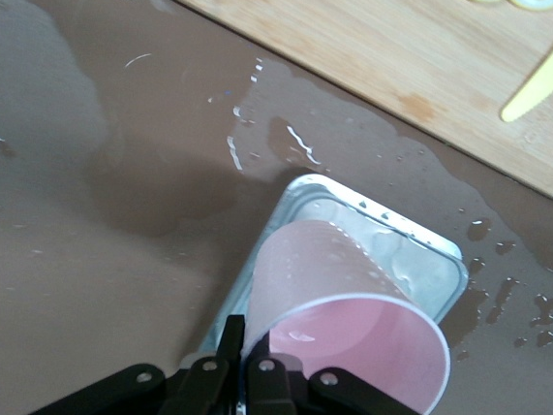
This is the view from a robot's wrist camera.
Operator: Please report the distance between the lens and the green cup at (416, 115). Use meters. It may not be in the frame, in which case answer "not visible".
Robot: not visible
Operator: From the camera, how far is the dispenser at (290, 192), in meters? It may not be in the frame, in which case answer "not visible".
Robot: not visible
